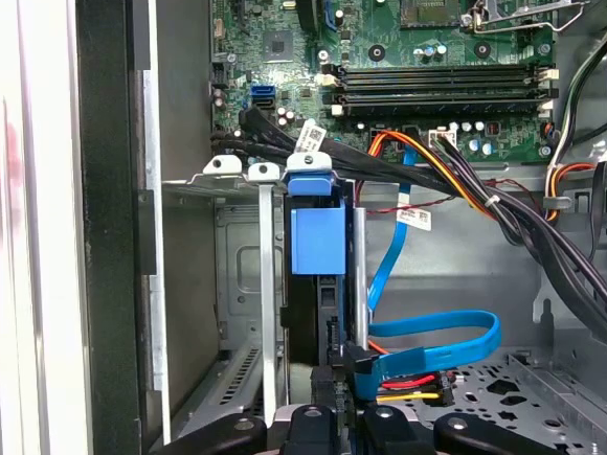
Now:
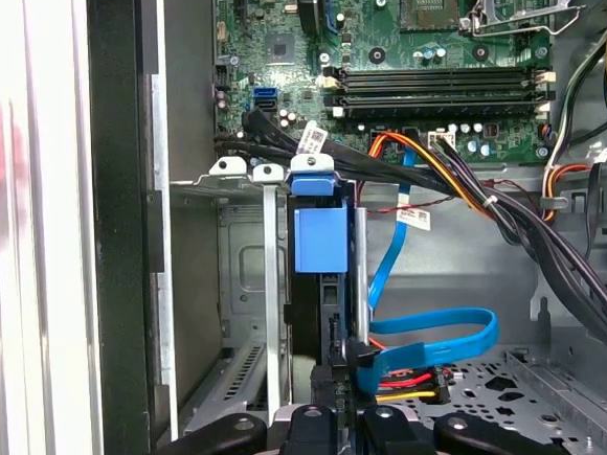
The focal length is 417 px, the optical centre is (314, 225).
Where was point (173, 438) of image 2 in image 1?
[166, 444]
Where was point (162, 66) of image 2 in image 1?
[154, 62]
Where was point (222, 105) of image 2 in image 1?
[219, 103]
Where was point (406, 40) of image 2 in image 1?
[406, 37]
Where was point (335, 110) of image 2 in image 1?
[334, 108]
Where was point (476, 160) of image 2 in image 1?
[478, 159]
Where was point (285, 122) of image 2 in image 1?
[283, 121]
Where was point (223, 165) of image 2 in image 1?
[217, 164]
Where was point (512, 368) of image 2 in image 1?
[514, 371]
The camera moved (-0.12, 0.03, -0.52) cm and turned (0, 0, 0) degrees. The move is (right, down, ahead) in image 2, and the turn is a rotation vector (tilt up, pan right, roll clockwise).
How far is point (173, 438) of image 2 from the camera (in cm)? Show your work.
Same point in image 1: (166, 444)
Lens distortion: small
Corrected for the turn = (166, 444) rotated by (0, 0, 0) degrees = (166, 444)
Disparity in x = 166 - 173 = -7 px, too small to triangulate
Estimated depth ~ 16.4 cm
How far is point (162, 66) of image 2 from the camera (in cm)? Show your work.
Same point in image 1: (154, 62)
Lens distortion: small
Corrected for the turn = (154, 62) rotated by (0, 0, 0) degrees = (154, 62)
Disparity in x = 154 - 162 = -8 px, too small to triangulate
Estimated depth ~ 16.0 cm
